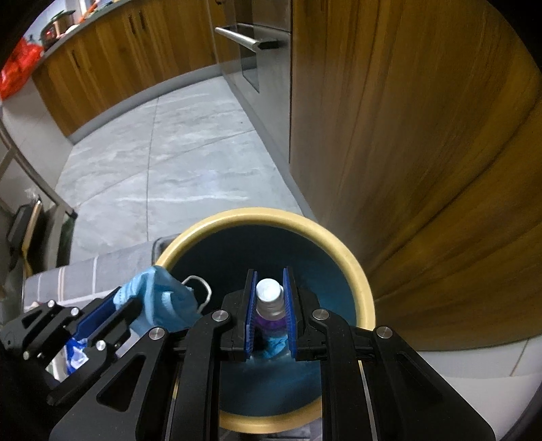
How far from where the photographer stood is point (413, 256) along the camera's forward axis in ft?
0.582

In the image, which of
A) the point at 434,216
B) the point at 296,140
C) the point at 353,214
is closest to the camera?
the point at 434,216

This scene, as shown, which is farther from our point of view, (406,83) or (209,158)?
(209,158)

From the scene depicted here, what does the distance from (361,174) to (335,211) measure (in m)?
0.111

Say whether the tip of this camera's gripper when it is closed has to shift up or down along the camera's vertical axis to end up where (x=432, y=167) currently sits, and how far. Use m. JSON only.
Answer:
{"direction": "up", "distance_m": 0.082}

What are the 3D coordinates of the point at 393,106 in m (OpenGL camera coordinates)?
(0.106, 0.102, -0.138)

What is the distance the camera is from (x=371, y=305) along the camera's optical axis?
0.188 metres

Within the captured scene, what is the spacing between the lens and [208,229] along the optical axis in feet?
0.806

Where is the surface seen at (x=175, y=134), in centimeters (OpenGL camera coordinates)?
(-41.9, 38.9, -77.9)

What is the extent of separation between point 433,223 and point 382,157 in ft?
0.274

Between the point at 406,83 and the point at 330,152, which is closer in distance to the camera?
the point at 406,83

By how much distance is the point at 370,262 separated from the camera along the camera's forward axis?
10.57 inches

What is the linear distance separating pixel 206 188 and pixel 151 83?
99.9 centimetres

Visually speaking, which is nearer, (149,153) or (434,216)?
(434,216)

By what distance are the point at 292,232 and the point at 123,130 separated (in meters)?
1.197

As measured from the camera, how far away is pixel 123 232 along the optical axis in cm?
55.2

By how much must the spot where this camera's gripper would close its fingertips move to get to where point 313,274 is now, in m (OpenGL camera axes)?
(0.058, -0.033, -0.150)

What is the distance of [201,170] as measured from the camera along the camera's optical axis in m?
0.655

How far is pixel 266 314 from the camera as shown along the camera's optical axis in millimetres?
119

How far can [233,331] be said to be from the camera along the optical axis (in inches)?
2.87

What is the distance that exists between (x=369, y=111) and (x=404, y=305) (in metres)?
0.227

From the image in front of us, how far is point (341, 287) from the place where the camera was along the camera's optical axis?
232 mm

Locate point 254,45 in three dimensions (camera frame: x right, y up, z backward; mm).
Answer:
(-30, 307, -260)

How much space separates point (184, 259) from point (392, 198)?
0.250 m

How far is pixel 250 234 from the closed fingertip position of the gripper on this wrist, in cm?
14.5

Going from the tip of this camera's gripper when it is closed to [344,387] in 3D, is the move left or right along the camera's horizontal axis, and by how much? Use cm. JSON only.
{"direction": "right", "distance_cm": 2.0}

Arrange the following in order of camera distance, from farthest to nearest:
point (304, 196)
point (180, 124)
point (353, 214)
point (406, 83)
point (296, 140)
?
point (180, 124)
point (304, 196)
point (296, 140)
point (353, 214)
point (406, 83)
